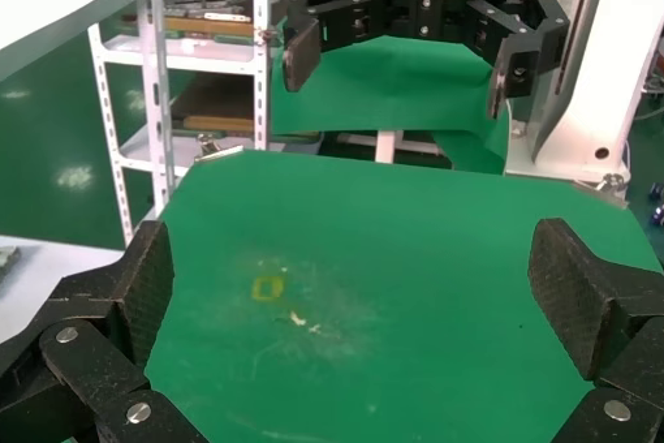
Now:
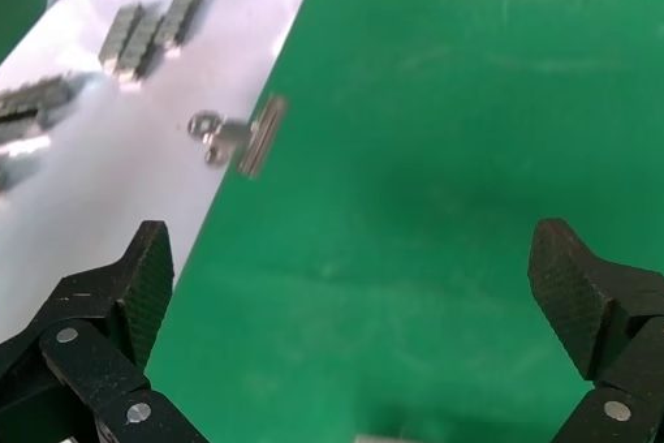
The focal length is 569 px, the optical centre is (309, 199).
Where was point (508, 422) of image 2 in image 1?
out of view
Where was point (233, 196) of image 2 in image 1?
out of view
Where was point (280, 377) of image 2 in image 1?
out of view
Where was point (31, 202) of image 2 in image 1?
out of view
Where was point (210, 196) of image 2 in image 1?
out of view
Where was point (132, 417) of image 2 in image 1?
on the gripper
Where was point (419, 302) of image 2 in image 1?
out of view
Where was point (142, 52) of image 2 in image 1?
out of view
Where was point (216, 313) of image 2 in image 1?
out of view
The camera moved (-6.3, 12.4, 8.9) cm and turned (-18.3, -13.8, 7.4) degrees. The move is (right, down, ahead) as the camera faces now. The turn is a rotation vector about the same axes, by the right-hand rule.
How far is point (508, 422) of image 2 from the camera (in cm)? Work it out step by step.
In image 1: out of view, so can't triangulate
Depth by eye ≈ 25.4 cm
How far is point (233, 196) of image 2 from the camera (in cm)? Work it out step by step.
In image 1: out of view, so can't triangulate
Depth by eye ≈ 36.9 cm
